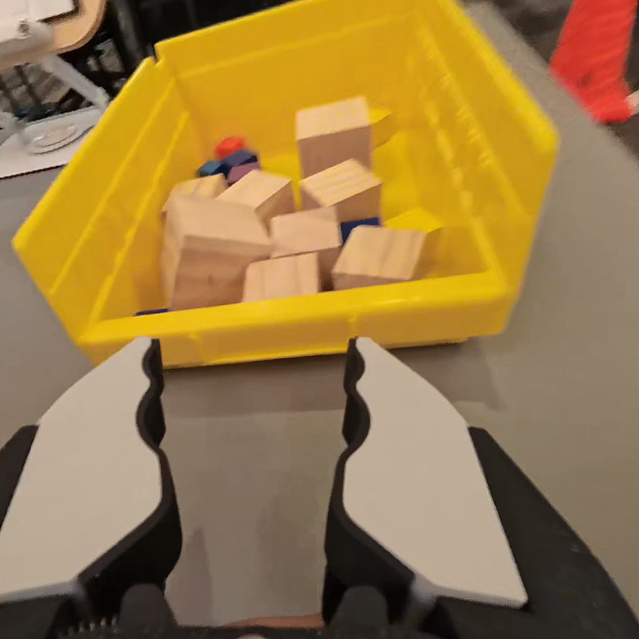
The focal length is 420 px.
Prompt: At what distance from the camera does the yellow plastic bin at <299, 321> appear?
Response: The camera is 0.194 m from the yellow plastic bin at <299, 321>.

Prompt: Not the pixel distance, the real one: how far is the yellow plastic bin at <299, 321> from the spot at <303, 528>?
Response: Best guess: 0.091 m.

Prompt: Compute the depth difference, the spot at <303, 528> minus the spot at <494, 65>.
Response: Close to -0.040 m.

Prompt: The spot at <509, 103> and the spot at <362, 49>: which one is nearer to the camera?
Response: Going with the spot at <509, 103>.

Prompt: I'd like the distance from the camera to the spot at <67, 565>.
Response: Somewhere near 0.053 m.

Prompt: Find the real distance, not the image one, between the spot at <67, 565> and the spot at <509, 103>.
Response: Roughly 0.207 m.

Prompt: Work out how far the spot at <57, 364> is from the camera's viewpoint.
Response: Looks like 0.259 m.

